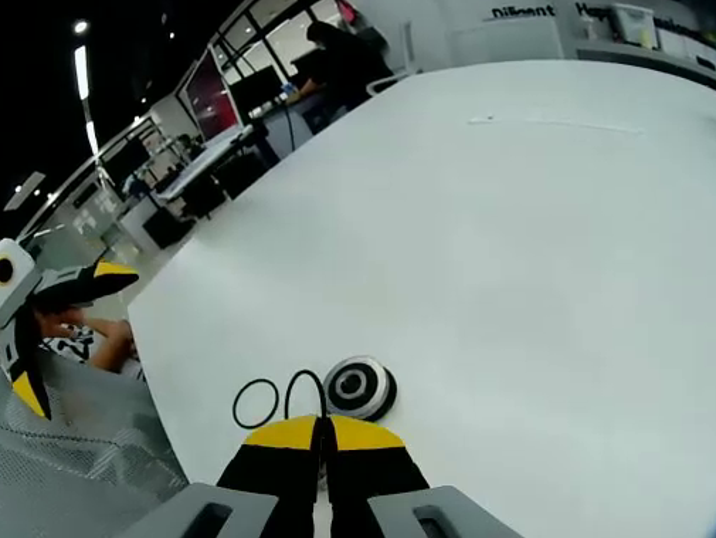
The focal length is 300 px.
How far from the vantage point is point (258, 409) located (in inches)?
7.73

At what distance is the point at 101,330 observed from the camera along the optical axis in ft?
1.974

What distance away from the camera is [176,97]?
407.2cm

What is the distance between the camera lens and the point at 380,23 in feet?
5.563

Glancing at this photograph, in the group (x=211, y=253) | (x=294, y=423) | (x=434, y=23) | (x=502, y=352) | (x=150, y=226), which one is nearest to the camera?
(x=294, y=423)

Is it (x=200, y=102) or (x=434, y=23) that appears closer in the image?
(x=200, y=102)

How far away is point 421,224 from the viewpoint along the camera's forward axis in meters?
0.280

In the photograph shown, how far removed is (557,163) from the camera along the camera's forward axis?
26.2cm

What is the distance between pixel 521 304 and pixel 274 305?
216 millimetres

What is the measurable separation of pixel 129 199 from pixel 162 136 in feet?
6.320

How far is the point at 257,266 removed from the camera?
34.9 cm

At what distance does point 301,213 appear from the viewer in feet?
1.337

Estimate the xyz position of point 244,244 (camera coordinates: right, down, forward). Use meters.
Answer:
(-0.164, -0.035, 0.412)

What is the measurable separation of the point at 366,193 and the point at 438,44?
1932mm

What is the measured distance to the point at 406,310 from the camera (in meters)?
0.216

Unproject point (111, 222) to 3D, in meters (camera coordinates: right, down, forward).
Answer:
(-4.162, -0.814, 3.791)

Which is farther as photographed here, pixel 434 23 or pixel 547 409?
pixel 434 23

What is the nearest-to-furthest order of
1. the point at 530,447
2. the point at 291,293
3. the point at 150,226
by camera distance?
the point at 530,447, the point at 291,293, the point at 150,226

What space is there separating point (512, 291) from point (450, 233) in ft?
0.283

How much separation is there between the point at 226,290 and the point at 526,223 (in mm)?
332

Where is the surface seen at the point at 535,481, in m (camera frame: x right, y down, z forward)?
(0.090, 0.102, 0.100)

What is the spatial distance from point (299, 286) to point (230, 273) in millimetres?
135

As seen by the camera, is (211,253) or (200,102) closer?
(211,253)
